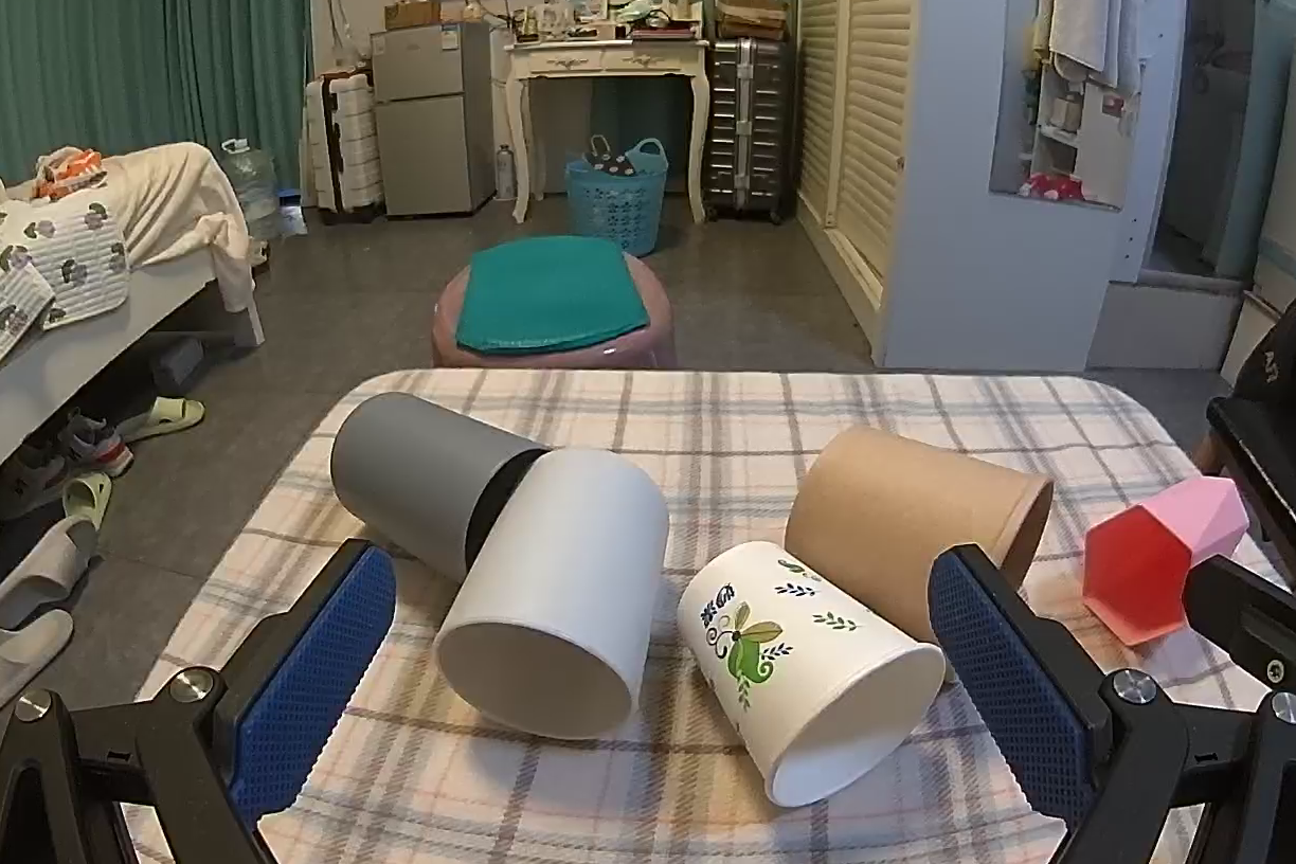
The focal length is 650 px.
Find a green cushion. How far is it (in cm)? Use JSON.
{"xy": [539, 294], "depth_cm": 68.4}
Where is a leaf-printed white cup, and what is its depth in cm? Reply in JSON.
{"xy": [816, 682], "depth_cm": 16.9}
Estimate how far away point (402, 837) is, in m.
0.170
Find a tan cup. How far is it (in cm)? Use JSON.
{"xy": [881, 505], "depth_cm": 23.3}
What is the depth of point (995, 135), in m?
1.213
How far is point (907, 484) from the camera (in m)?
0.231
